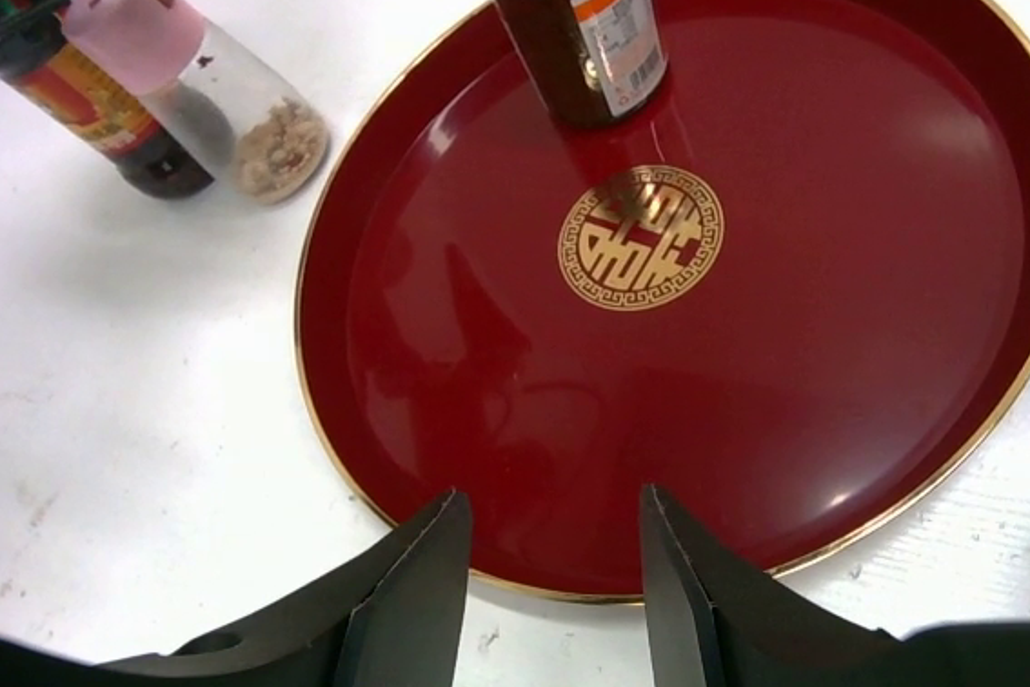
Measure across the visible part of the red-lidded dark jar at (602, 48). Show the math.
Physical size ≈ 6.2 cm
Endpoints: (516, 48), (662, 48)
Size in pixels = 662 − 516 = 146 px
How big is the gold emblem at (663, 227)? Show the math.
Physical size ≈ 6.9 cm
Endpoints: (565, 277), (716, 201)
Size in pixels = √((716 − 565)² + (277 − 201)²) = 169 px
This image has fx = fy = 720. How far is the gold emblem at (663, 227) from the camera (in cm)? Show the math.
Distance from the camera = focal length × physical size ÷ size in pixels = 720 × 6.9 ÷ 169 = 29.4 cm
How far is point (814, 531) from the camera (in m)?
0.230
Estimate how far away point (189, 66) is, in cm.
31.3
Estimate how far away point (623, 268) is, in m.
0.293
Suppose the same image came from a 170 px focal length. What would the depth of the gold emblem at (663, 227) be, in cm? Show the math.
Distance from the camera = focal length × physical size ÷ size in pixels = 170 × 6.9 ÷ 169 = 6.9 cm
